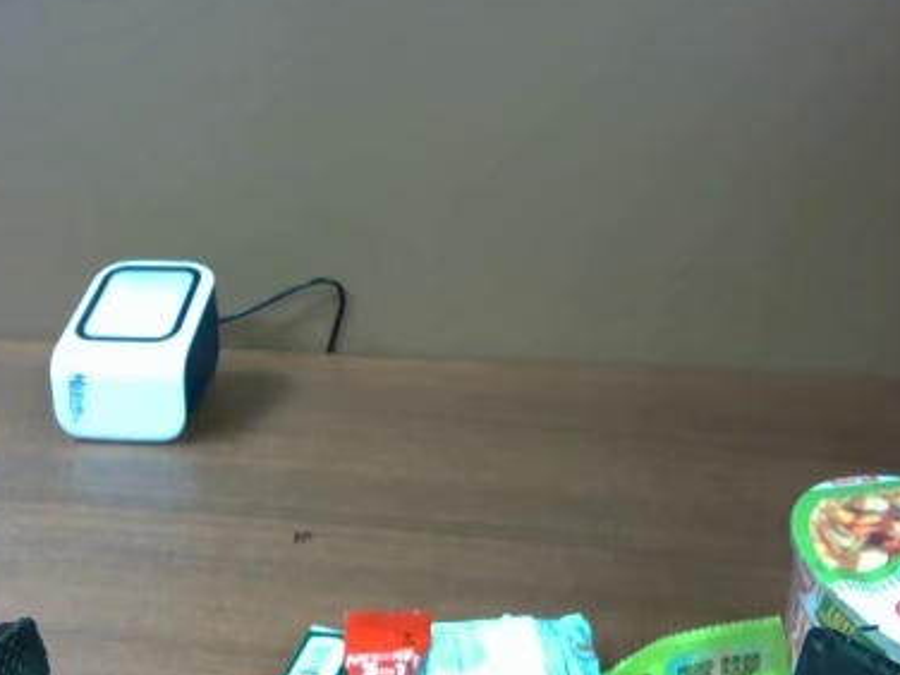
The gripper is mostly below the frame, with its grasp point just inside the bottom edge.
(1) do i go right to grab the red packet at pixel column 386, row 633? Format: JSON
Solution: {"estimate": false}
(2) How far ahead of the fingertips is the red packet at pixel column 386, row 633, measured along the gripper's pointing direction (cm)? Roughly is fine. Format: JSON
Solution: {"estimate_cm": 16}
